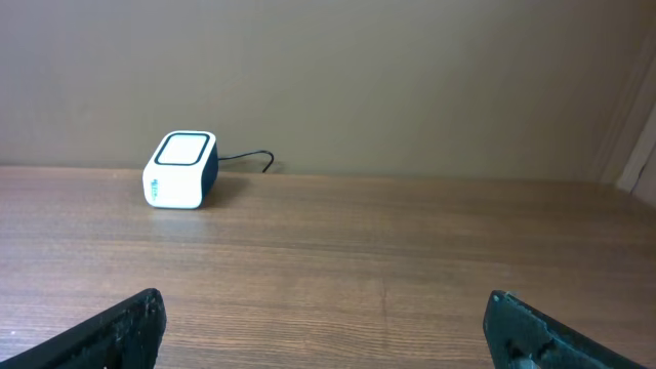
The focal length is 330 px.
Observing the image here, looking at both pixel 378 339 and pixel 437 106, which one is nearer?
pixel 378 339

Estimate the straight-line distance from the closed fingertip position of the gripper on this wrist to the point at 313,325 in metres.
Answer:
0.24

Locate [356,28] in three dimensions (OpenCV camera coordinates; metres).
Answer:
(0.051, -0.253, 0.541)

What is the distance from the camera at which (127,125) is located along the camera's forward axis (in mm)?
620

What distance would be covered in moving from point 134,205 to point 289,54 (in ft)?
1.14

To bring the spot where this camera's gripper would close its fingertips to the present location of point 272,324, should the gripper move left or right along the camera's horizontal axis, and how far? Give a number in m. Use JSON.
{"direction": "left", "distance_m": 0.050}

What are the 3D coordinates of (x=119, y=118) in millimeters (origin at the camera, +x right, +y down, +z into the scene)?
(-382, -121, 613)

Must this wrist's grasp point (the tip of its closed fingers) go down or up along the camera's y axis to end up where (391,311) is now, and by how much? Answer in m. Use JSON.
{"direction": "down", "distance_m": 0.094}

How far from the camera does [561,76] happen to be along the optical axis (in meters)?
0.56

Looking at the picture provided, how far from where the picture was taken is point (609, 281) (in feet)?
1.27

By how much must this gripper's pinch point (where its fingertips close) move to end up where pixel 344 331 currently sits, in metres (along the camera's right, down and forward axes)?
(0.019, 0.104, 0.216)

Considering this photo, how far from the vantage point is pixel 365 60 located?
0.56 meters

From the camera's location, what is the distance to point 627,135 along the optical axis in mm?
602

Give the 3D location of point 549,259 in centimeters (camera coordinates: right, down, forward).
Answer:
(28.7, 9.8, 42.0)

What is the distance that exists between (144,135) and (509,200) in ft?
2.20

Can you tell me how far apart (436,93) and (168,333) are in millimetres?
528

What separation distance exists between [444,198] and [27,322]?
55.6cm

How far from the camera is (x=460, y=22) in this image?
532 millimetres

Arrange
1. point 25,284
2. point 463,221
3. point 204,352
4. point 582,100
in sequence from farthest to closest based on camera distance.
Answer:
point 582,100 > point 463,221 > point 25,284 > point 204,352

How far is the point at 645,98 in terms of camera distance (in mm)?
574

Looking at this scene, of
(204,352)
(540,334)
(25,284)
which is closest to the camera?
(540,334)

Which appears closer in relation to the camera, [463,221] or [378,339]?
[378,339]

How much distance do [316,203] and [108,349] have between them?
46.7cm

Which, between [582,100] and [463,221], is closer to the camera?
[463,221]

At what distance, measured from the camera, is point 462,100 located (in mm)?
585

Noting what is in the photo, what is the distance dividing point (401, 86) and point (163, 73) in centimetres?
41.6

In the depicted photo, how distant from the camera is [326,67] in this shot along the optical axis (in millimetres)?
568
